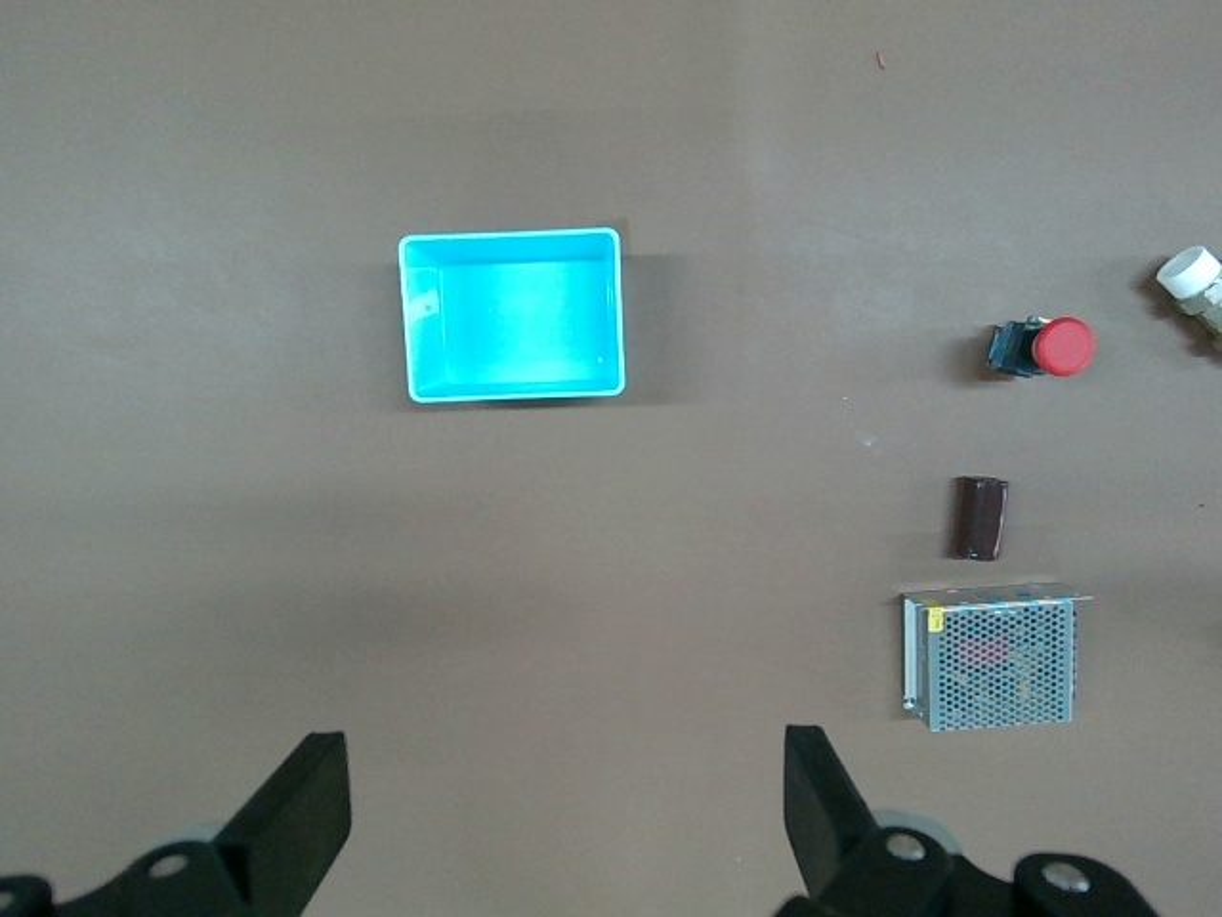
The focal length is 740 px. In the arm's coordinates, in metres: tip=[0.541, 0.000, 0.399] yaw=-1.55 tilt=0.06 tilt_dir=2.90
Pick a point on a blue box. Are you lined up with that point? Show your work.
Blue box: at (510, 314)
Where the gripper would land: (611, 471)
Error right in the picture ≈ -0.074 m
Error up in the picture ≈ 0.120 m
Picture right, in the arm's axes = (cos(yaw), sin(yaw)) = (cos(-1.55), sin(-1.55)) = (0.021, -1.000)
Picture up, in the arm's axes = (-sin(yaw), cos(yaw)) = (1.000, 0.021)
Move = error right × picture right + error up × picture up = -0.074 × (0.021, -1.000) + 0.120 × (1.000, 0.021) = (0.118, 0.077) m
Goal = tip + move = (0.541, 0.000) + (0.118, 0.077) = (0.659, 0.077) m
Length of the move = √(0.118² + 0.077²) = 0.141 m
Lined up (within 0.02 m)? 0.141 ≥ 0.02, so no
